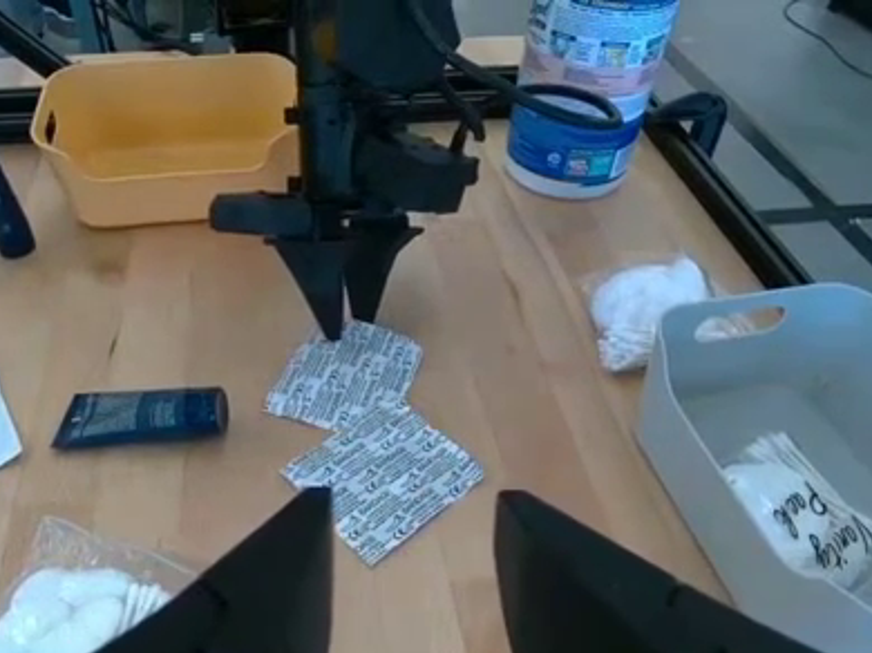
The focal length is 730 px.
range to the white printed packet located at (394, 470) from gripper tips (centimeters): 31.8
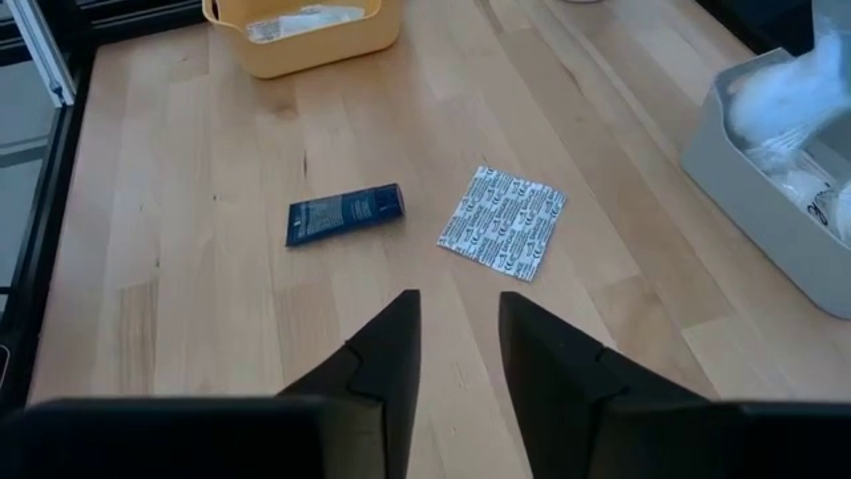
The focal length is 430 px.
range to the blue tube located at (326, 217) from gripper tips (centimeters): 27.2
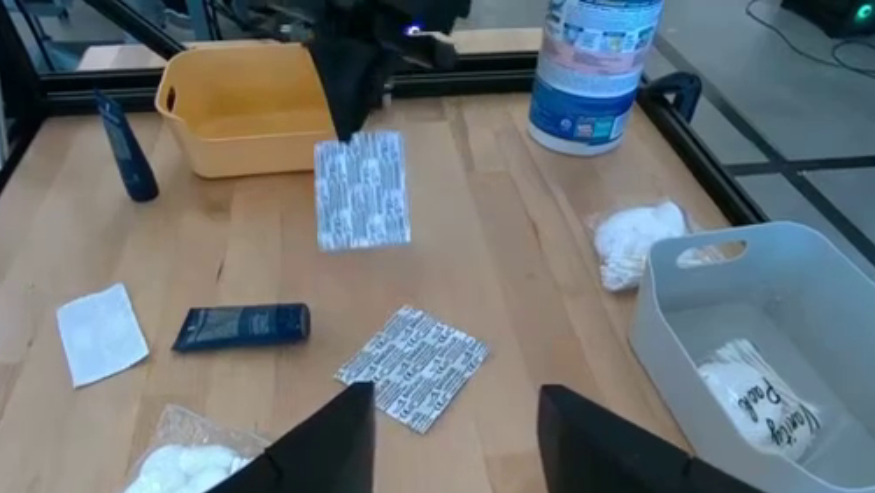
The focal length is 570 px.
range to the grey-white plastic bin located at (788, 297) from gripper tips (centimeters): 43.9
